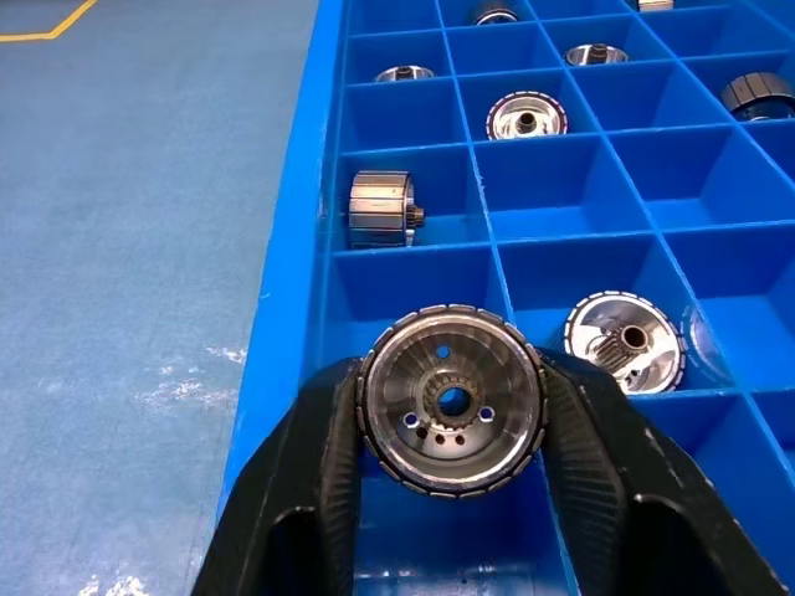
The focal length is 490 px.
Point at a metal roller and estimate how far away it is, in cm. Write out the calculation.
Pixel: (454, 400)
Endpoints: (451, 306), (451, 497)
Apparent size = 497 - 306 = 191 px
Actual size ≈ 3.8 cm
Depth = focal length * actual size / apparent size = 490 * 3.8 / 191 = 9.7 cm
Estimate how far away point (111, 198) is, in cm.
25.3
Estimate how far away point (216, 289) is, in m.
0.210
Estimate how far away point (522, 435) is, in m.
0.092
